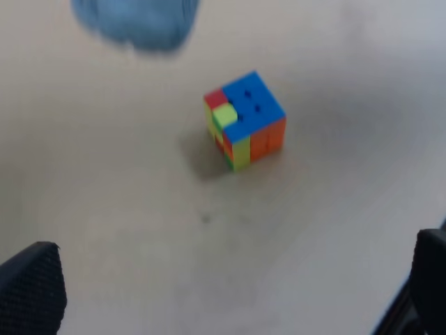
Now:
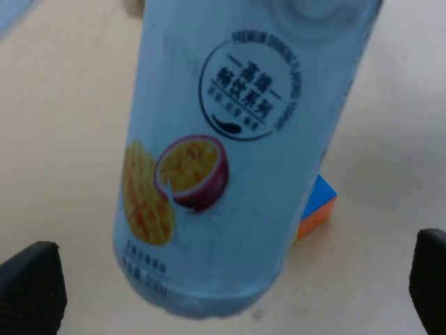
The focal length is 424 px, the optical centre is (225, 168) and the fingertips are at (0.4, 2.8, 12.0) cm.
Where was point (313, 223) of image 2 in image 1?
[266, 147]
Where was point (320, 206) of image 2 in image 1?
[271, 126]
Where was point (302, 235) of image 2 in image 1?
[255, 158]
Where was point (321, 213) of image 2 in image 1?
[272, 136]
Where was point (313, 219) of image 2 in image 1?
[264, 140]
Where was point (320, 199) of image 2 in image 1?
[269, 116]
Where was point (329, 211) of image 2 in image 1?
[280, 138]
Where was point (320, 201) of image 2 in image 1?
[269, 118]
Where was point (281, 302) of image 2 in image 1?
[228, 210]
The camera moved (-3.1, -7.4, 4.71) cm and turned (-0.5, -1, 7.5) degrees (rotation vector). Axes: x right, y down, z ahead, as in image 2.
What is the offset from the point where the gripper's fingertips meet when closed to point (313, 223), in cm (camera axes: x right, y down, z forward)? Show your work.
Same point in image 1: (266, 147)
Lens distortion: small
With the camera's turn undone = (266, 147) rotated by (0.5, 1, -7.5) degrees = (270, 138)
Disparity in y = 138 - 223 = -85 px
Pixels from centre = 138 - 168 = -30 px
Depth = (focal length * move down - pixels from centre * move ahead) / disparity = (424 * (-7.4) - (-30) * 4.71) / (-85) = (-3137.6 - (-141.3)) / (-85) = -2996.3 / (-85) = 35.3 cm
Right of the camera = (x - centre x) * depth / focal length = (313 - 225) * 35.3 / 424 = 7.3 cm
Down from the camera = (y - centre y) * depth / focal length = (223 - 168) * 35.3 / 424 = 4.6 cm
From the fingertips = (right, down, depth) - fingertips = (7.3, 4.6, 35.3) - (0.4, 2.8, 12.0) = (6.9, 1.8, 23.3) cm
Between the fingers? no
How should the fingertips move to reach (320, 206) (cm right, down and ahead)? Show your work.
Same point in image 1: (271, 126)
Lens distortion: small
With the camera's turn undone = (271, 126) rotated by (0.5, 1, -7.5) degrees = (272, 116)
Disparity in y = 116 - 206 = -90 px
Pixels from centre = 116 - 168 = -52 px
Depth = (focal length * move down - pixels from centre * move ahead) / disparity = (424 * (-7.4) - (-52) * 4.71) / (-90) = (-3137.6 - (-244.92)) / (-90) = -2892.68 / (-90) = 32.1 cm
Right of the camera = (x - centre x) * depth / focal length = (320 - 225) * 32.1 / 424 = 7.2 cm
Down from the camera = (y - centre y) * depth / focal length = (206 - 168) * 32.1 / 424 = 2.9 cm
From the fingertips = (right, down, depth) - fingertips = (7.2, 2.9, 32.1) - (0.4, 2.8, 12.0) = (6.8, 0.1, 20.1) cm
Between the fingers? no
